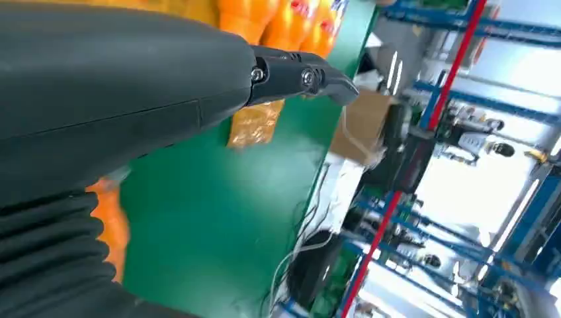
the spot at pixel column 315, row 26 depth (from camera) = 41 cm
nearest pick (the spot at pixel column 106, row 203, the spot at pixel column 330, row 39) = the spot at pixel column 106, row 203
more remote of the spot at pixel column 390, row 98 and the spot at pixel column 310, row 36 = the spot at pixel column 390, row 98
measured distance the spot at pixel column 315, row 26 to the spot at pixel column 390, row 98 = 43 cm
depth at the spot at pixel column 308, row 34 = 41 cm
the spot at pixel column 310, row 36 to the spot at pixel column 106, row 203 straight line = 34 cm
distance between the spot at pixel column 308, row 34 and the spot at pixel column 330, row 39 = 6 cm
